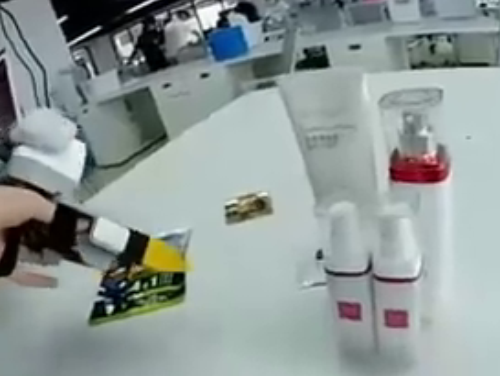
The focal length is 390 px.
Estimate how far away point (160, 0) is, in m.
4.645
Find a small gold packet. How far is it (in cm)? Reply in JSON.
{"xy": [246, 208], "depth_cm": 52.4}
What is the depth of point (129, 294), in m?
0.431
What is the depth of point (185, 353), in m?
0.325
